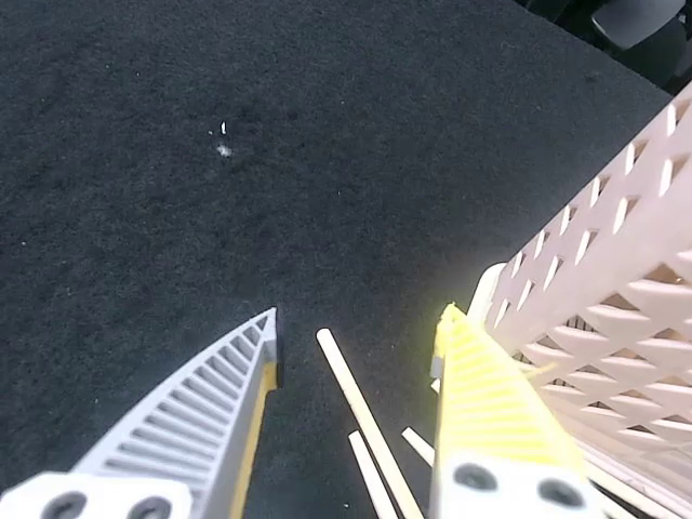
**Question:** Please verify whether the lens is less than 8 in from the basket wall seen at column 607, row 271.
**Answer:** Yep

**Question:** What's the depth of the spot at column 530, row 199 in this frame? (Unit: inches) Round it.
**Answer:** Around 10 in

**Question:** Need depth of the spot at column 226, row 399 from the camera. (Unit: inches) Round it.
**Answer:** Around 4 in

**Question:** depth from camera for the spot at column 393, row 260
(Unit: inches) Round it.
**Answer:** Around 9 in

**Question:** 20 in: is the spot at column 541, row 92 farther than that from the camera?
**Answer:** Nope

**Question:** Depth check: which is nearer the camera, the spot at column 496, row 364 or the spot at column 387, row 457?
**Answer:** The spot at column 496, row 364

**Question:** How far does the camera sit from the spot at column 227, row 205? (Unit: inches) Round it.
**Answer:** Around 8 in

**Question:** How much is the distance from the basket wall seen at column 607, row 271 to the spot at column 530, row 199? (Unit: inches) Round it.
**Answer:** Around 6 in

